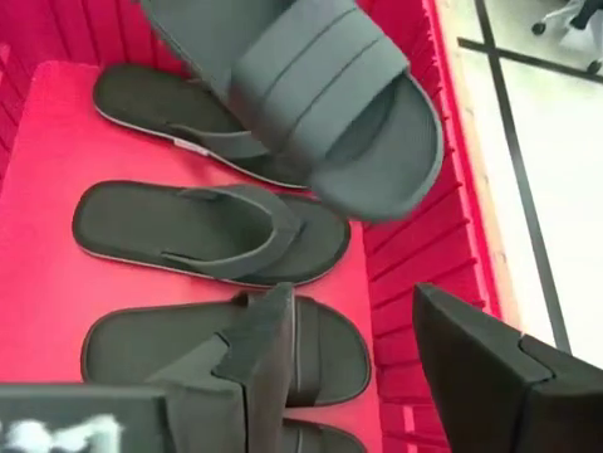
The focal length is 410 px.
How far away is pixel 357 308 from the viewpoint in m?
0.462

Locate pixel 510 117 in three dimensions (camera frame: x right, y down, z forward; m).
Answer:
(1.044, -0.542, 1.993)

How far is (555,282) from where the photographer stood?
161.9cm

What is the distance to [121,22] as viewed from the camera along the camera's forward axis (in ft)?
1.393

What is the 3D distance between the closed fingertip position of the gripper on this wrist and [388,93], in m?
0.171

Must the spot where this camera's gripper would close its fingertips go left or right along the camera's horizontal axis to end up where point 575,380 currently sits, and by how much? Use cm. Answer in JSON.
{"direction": "right", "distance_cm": 2.6}

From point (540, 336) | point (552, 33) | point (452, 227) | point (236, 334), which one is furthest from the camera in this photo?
point (552, 33)

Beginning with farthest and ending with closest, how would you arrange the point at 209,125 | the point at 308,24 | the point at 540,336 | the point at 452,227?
the point at 540,336
the point at 209,125
the point at 452,227
the point at 308,24

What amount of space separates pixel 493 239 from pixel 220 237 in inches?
10.47

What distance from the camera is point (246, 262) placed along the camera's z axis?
40.5 cm

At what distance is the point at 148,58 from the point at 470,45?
7.056ft

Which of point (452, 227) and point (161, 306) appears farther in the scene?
point (161, 306)

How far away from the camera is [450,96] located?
35.7cm

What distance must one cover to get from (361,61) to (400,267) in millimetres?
237

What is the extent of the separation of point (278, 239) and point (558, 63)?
2591 mm

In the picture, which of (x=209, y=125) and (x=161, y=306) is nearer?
(x=161, y=306)

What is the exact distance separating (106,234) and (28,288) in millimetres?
84

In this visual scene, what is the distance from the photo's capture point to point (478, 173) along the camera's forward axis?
32.2 cm

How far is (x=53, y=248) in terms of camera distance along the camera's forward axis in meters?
0.408

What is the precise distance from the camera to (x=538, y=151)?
1938 mm

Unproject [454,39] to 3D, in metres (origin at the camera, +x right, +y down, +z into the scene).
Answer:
(0.145, -0.177, 0.381)

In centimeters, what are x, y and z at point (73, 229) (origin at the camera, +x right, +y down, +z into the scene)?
(-22.7, 0.3, 41.0)

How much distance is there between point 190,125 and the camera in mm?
481

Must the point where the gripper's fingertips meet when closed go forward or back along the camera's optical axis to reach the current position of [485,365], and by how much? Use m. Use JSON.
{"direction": "back", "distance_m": 0.041}

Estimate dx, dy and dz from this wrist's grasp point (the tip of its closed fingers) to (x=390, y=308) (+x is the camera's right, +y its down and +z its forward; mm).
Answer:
(79, 67, 313)

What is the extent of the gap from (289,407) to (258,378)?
1.118 feet
